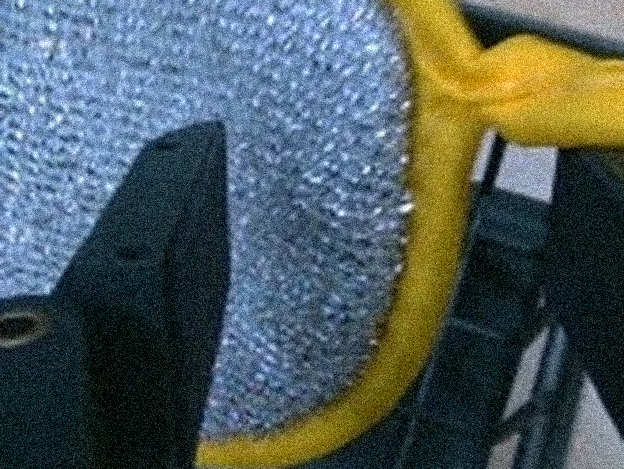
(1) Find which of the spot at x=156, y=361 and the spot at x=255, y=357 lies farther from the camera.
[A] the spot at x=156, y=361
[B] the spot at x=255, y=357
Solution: B
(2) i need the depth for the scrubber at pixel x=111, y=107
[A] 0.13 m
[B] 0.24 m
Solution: A
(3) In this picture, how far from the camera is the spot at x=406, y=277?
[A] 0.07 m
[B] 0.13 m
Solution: B
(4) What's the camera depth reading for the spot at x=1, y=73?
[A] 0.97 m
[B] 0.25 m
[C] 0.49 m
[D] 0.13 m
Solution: D
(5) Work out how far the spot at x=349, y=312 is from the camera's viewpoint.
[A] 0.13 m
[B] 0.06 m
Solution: A
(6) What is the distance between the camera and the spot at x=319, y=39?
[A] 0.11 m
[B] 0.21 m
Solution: A
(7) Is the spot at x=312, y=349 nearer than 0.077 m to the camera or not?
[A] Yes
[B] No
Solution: B
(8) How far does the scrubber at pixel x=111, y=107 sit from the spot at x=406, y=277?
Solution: 0.05 m
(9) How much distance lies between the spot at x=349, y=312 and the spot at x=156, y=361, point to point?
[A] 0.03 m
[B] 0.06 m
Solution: B
